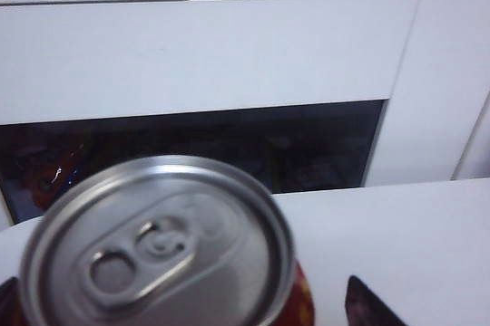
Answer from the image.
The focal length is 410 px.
Q: Tell me how far the end effector's fingertips are from the can near 166,250. (in meters) Roughly is fine.
A: ~0.02 metres
